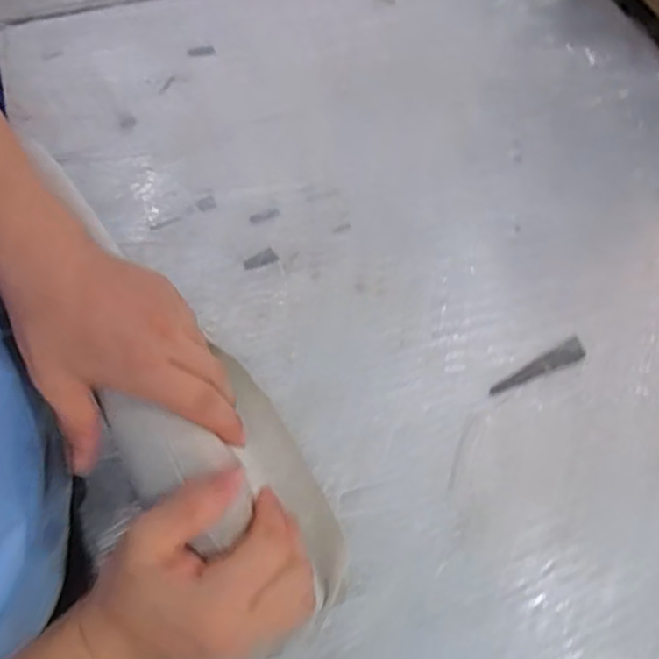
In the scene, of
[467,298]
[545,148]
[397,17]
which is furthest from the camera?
[397,17]

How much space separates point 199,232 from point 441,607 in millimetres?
608

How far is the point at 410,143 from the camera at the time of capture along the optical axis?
3.426 ft

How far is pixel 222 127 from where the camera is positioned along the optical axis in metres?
1.02

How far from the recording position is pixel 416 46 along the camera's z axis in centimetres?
116.6

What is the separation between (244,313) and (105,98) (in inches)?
19.68

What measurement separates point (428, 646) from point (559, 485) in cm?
25.7

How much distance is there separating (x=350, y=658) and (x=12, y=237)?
567 mm

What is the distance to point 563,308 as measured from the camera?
888 millimetres

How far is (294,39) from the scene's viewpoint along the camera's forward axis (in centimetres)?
114.0

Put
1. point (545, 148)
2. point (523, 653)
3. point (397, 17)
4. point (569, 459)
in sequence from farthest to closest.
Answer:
point (397, 17) → point (545, 148) → point (569, 459) → point (523, 653)

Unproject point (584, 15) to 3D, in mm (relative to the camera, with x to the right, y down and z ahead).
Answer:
(506, -627, 1233)

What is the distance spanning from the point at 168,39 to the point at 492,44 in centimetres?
60.9

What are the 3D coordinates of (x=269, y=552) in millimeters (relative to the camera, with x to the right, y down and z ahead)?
(-34, 124, 339)

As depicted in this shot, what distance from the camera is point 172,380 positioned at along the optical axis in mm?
359

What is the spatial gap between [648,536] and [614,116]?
731 mm

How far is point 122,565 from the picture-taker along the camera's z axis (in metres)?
0.32

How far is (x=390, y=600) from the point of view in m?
0.70

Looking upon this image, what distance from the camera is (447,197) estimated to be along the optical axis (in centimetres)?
98.7

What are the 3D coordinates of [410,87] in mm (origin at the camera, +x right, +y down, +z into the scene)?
(147, -443, 1115)

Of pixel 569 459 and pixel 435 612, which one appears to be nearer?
pixel 435 612

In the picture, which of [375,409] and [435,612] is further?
[375,409]

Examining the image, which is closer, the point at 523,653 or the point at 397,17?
the point at 523,653
